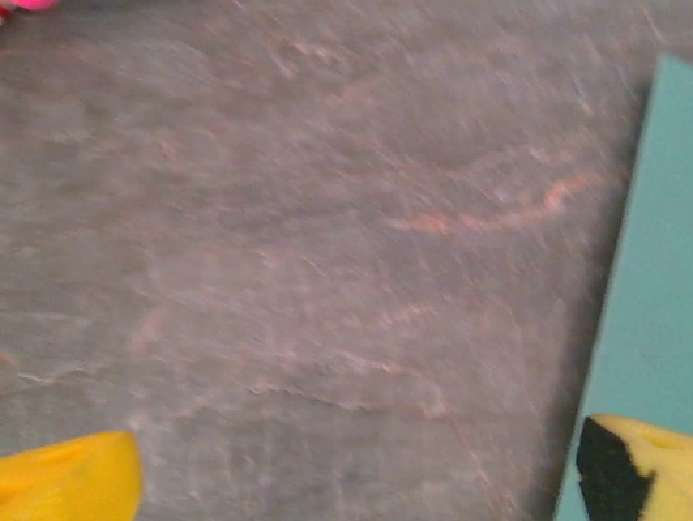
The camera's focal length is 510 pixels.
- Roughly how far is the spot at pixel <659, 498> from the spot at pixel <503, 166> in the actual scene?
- approximately 25.3 centimeters
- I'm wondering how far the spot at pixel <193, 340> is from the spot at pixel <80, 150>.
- approximately 12.6 centimeters
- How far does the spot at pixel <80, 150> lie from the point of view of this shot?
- approximately 28.5 centimeters
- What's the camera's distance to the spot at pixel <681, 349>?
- approximately 28.3 centimeters
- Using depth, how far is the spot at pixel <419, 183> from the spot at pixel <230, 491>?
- approximately 19.1 centimeters
